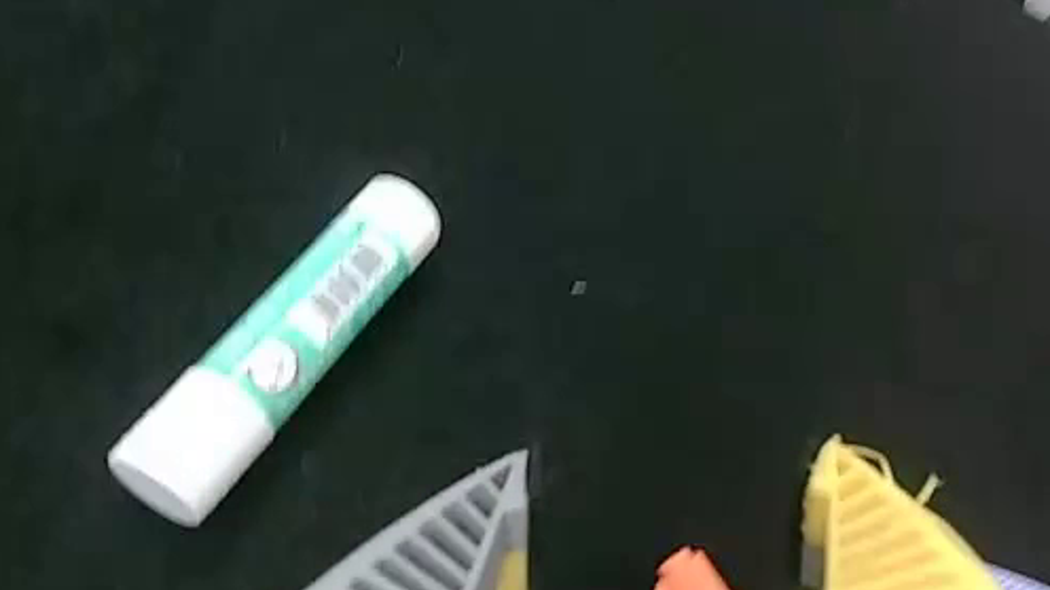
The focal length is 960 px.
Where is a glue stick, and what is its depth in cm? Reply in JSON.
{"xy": [193, 440], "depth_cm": 18.6}
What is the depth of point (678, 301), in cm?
26.1
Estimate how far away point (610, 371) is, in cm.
24.3
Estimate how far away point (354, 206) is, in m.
0.226
